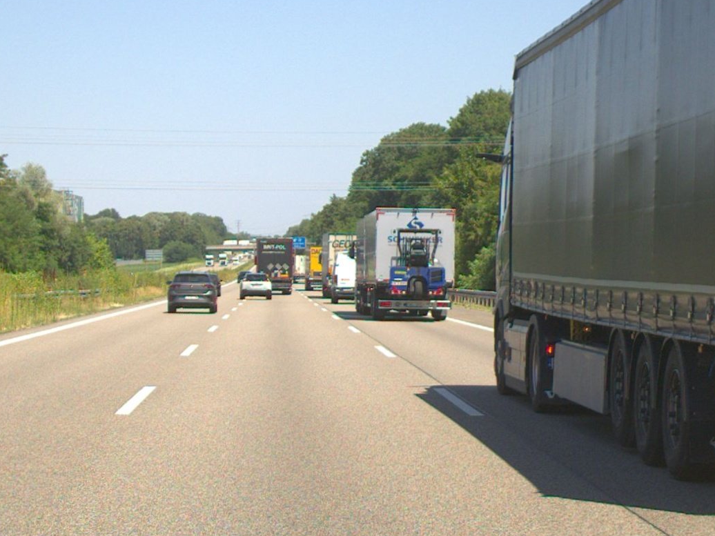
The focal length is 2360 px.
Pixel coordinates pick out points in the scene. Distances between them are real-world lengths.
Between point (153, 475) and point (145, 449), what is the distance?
9.06 ft

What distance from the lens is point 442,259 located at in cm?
7397

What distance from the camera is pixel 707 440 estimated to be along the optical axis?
1712 cm

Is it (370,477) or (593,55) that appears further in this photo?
(593,55)

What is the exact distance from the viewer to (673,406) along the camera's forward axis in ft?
59.8

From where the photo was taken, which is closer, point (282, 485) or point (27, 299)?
point (282, 485)

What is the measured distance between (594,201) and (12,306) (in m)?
42.7

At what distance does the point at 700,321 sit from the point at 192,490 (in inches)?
148

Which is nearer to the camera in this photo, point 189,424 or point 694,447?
point 694,447

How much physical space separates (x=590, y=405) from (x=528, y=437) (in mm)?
1469

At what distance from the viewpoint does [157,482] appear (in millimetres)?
17373

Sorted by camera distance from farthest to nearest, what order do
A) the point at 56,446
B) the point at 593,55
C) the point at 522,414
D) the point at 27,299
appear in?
the point at 27,299, the point at 522,414, the point at 593,55, the point at 56,446

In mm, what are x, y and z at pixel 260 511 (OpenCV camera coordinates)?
(-629, 1574, 15342)

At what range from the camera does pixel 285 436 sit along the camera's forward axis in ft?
72.5

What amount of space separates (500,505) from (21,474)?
4.03 meters

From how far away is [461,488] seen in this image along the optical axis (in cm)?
1708

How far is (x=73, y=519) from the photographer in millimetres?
14702

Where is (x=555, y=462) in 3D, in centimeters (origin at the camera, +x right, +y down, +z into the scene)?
(164, 160, 1957)

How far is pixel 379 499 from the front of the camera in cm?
1625

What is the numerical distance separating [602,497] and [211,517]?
3075 millimetres

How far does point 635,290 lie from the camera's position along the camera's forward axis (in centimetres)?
1994

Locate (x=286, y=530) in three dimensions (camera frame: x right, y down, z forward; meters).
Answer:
(-0.43, 1.57, 14.22)

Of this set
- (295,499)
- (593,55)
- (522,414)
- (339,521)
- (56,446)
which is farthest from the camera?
(522,414)
